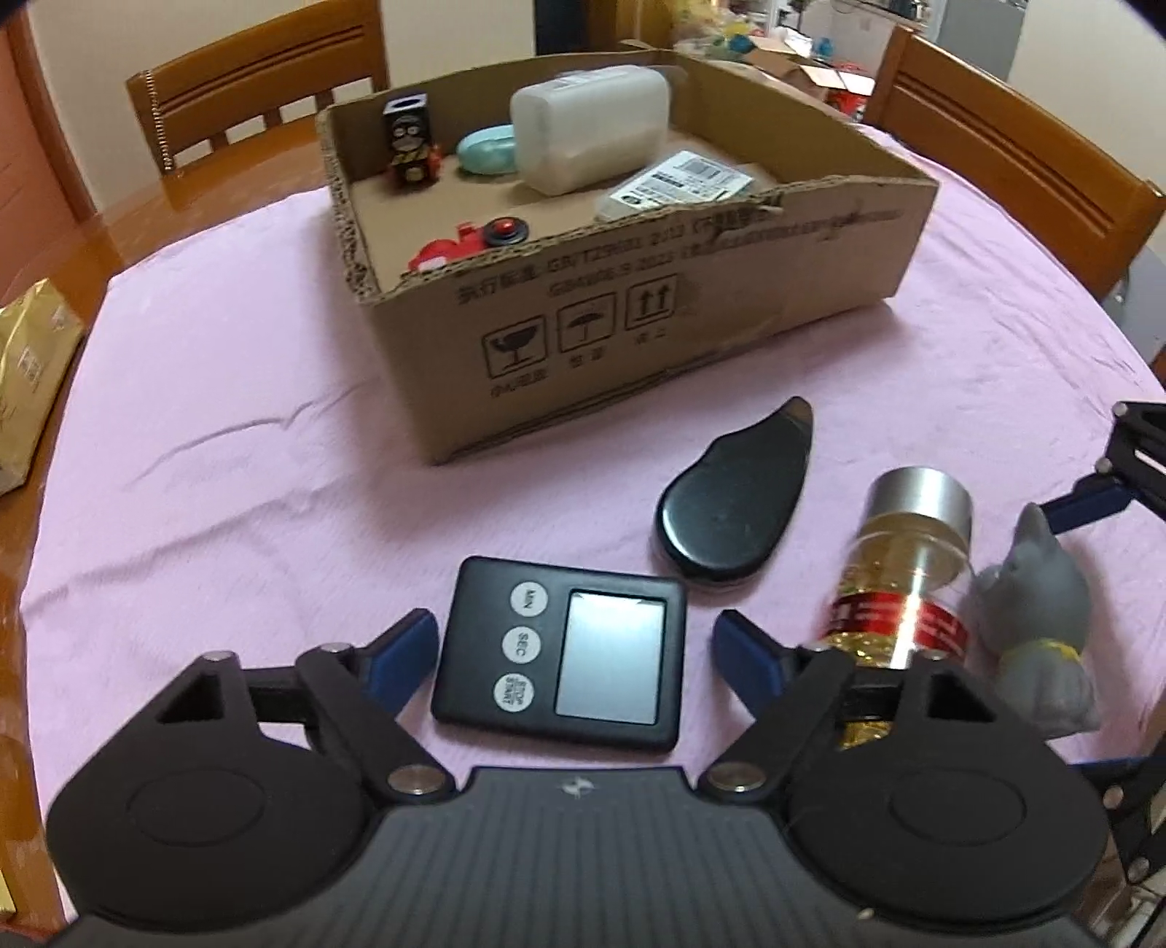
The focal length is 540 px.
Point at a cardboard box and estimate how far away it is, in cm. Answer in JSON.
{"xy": [656, 307], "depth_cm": 17.2}
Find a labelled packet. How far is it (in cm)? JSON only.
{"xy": [678, 183], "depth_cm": 24.3}
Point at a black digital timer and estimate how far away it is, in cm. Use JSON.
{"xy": [565, 664], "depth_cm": 14.3}
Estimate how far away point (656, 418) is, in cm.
19.8
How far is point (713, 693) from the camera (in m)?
0.146
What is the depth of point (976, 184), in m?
0.410
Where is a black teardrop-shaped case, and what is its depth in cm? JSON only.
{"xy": [737, 504], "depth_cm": 16.2}
